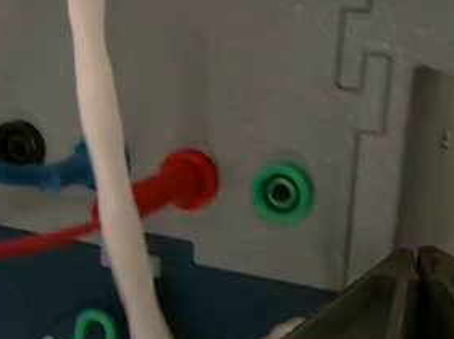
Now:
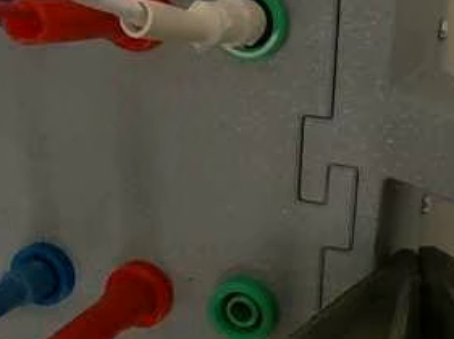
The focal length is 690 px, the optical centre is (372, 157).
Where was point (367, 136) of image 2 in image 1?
[400, 27]
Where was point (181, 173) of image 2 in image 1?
[233, 65]
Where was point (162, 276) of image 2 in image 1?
[210, 163]
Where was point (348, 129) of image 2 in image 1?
[383, 22]
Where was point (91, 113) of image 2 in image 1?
[155, 12]
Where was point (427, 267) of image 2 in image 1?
on the gripper
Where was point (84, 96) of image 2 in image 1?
out of view
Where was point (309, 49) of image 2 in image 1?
out of view
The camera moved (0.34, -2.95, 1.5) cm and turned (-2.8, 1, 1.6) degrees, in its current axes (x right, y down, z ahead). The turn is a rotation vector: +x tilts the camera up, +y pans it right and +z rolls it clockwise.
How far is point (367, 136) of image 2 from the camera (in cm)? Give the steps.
Match in image 1: (400, 27)
Lens distortion: small
Corrected for the turn = (400, 27) rotated by (2.8, -1, -1.6) degrees = (384, -9)
Parallax in y = -9 - 136 = -145 px
Pixels from centre = -9 - 157 = -166 px
Depth = (focal length * move down - pixels from centre * move ahead) / parallax = (690 * (-2.95) - (-166) * 1.5) / (-145) = (-2035.5 - (-249)) / (-145) = -1786.5 / (-145) = 12.3 cm
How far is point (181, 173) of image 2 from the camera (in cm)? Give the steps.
Match in image 1: (233, 65)
Lens distortion: small
Corrected for the turn = (233, 65) rotated by (2.8, -1, -1.6) degrees = (216, 34)
Parallax in y = 34 - 173 = -139 px
Pixels from centre = 34 - 157 = -123 px
Depth = (focal length * move down - pixels from centre * move ahead) / parallax = (690 * (-2.95) - (-123) * 1.5) / (-139) = (-2035.5 - (-184.5)) / (-139) = -1851 / (-139) = 13.3 cm
